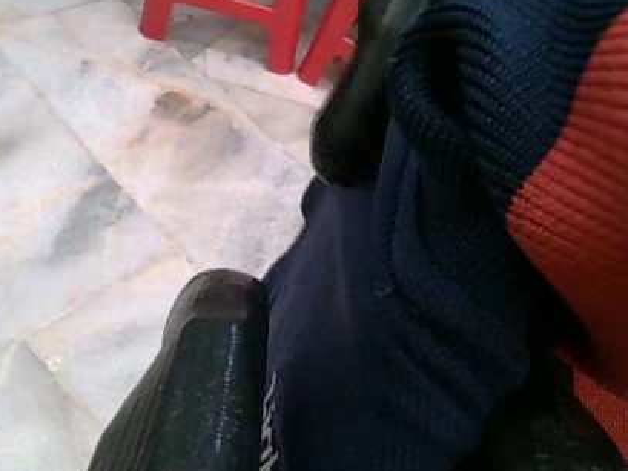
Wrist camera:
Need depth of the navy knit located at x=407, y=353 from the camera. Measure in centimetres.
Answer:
6.1 cm
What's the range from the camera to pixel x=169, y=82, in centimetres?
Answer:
125.7 cm
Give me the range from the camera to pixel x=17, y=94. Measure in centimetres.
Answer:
111.3 cm
